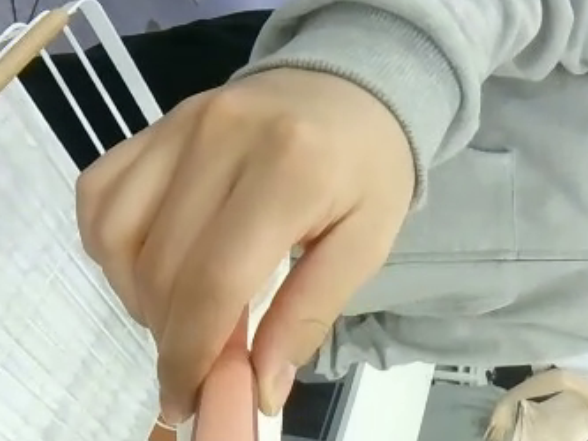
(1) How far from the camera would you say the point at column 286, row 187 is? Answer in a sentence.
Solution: Relative to the camera, the point at column 286, row 187 sits at a depth of 186 mm.
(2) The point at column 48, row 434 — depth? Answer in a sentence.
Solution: The point at column 48, row 434 appears at a camera distance of 528 mm.
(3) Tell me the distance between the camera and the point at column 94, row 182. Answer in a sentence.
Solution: Along the camera's viewing axis, the point at column 94, row 182 is 204 mm out.
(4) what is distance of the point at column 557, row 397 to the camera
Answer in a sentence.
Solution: The z-distance from the camera to the point at column 557, row 397 is 1825 mm.
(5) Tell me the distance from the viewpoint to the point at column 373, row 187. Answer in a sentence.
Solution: The range from the camera to the point at column 373, row 187 is 212 mm.
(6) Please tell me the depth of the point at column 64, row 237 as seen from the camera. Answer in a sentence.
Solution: The point at column 64, row 237 lies at roughly 559 mm from the camera.
